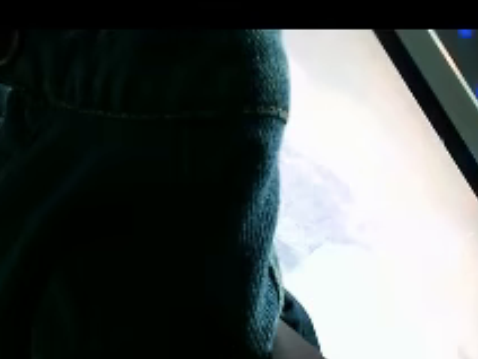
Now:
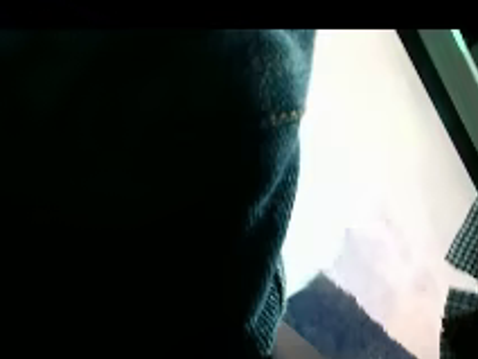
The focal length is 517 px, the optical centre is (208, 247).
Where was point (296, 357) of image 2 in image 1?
on the gripper
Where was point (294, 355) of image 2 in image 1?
on the gripper
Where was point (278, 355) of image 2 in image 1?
on the gripper
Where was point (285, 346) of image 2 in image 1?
on the gripper
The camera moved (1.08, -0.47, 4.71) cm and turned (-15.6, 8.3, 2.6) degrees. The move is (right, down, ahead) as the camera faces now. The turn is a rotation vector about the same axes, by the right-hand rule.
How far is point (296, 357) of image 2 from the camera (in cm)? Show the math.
In image 1: it moves with the camera, so can't triangulate
Estimated depth ≈ 12.7 cm
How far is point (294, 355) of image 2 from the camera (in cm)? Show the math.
In image 1: it moves with the camera, so can't triangulate
Estimated depth ≈ 12.9 cm
